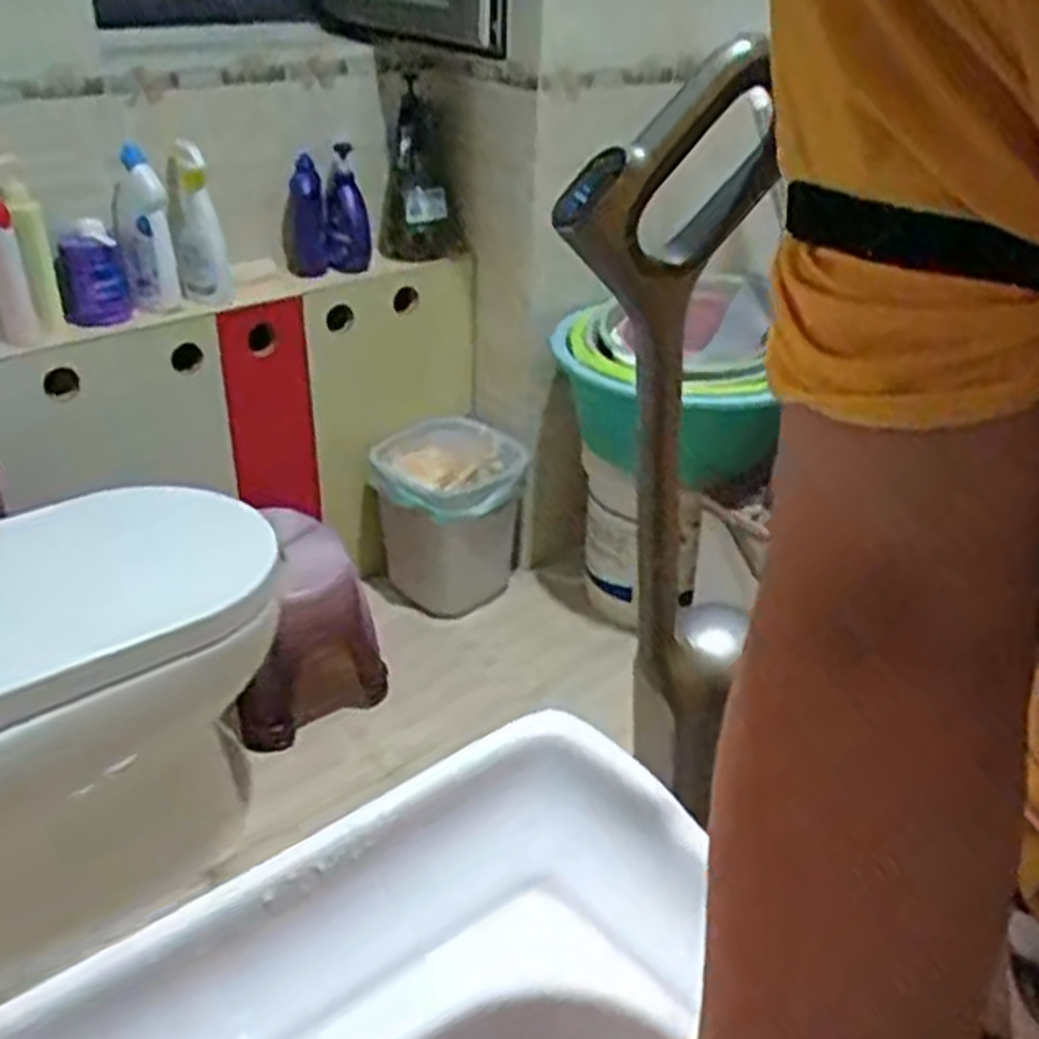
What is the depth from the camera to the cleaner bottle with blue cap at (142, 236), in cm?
149.9
